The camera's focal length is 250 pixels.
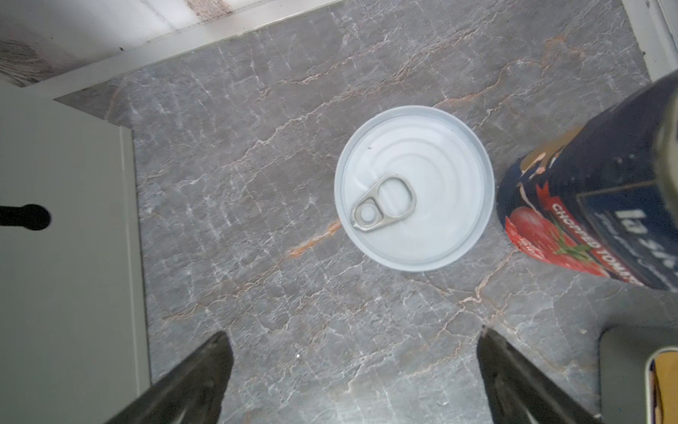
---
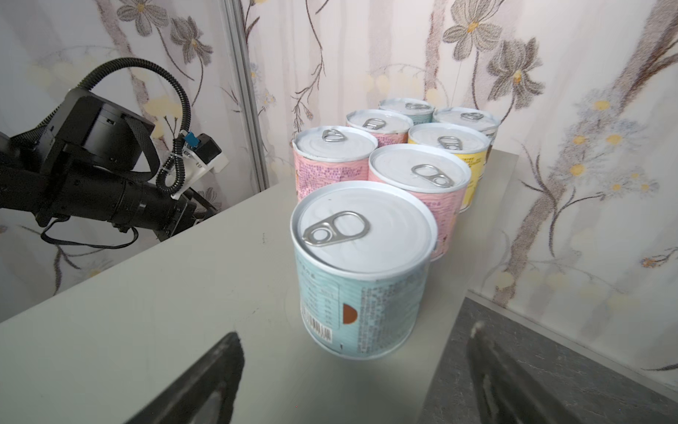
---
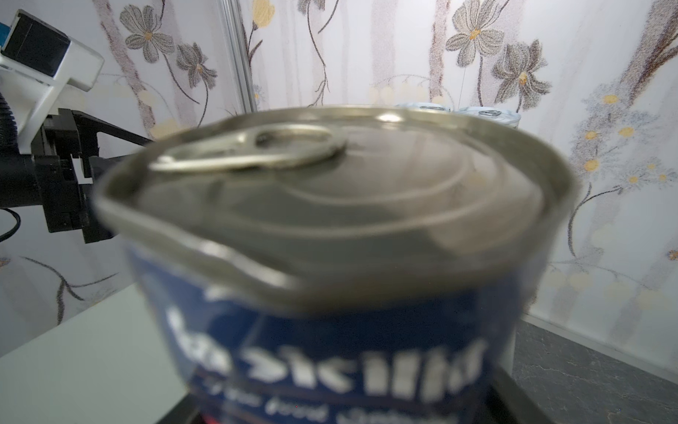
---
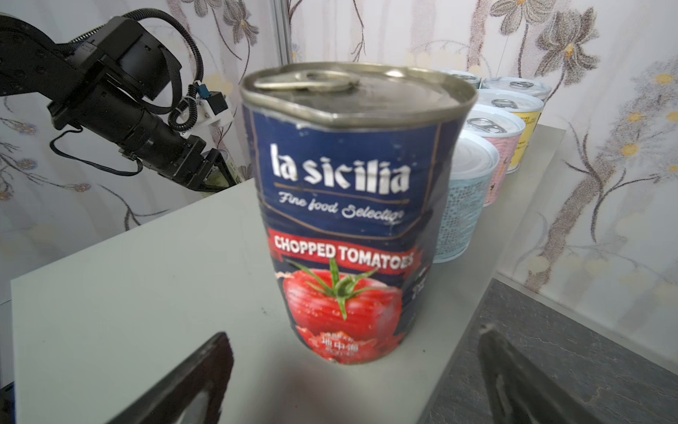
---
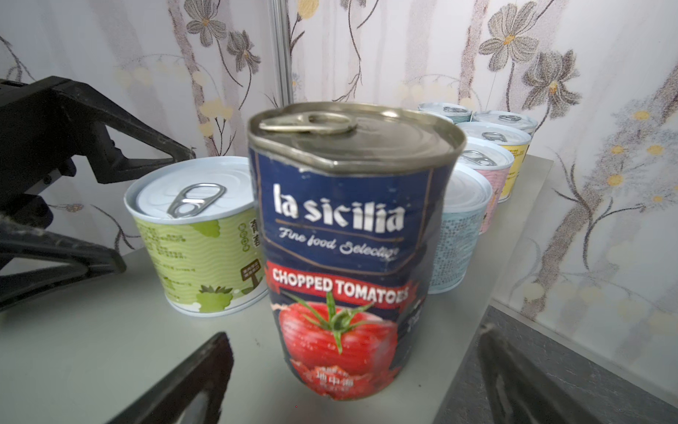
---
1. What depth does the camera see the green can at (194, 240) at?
123 mm
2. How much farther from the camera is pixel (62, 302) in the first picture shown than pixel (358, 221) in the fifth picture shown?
96 mm
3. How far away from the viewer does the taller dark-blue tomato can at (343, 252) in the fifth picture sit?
75 mm
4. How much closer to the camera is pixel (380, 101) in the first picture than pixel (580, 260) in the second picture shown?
268 mm
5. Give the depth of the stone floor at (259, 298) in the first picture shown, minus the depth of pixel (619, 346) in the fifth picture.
-278 mm
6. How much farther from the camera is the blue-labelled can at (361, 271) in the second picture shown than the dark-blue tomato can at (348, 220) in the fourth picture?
34 mm
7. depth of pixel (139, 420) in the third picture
109 mm
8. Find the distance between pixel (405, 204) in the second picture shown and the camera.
144 mm
